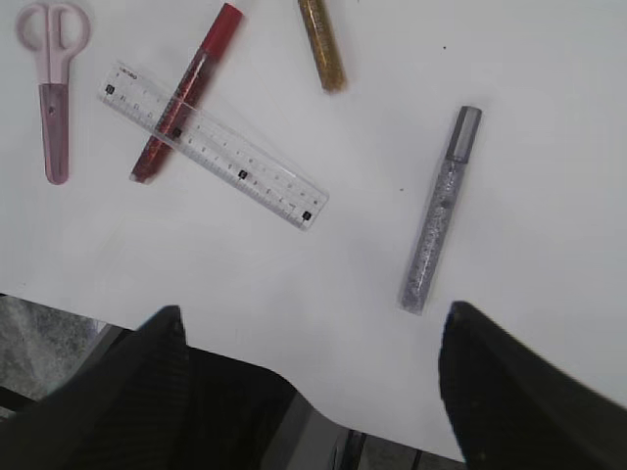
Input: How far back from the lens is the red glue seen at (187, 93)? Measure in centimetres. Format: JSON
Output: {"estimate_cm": 31.0}
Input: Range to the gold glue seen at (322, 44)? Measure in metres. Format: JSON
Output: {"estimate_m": 0.290}
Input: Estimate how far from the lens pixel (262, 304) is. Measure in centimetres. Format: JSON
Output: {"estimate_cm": 32.7}
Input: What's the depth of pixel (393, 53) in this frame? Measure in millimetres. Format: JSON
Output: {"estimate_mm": 295}
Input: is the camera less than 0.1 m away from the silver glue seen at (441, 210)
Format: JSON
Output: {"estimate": false}
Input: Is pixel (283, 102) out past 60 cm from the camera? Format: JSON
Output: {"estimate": false}
